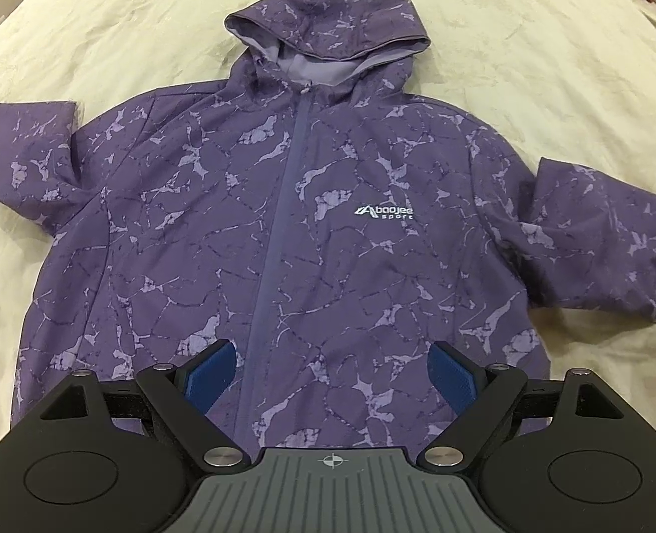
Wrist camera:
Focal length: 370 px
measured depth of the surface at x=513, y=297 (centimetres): 24
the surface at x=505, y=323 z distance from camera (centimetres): 24
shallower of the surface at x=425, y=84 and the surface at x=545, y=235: surface at x=545, y=235
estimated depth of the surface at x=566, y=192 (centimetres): 28
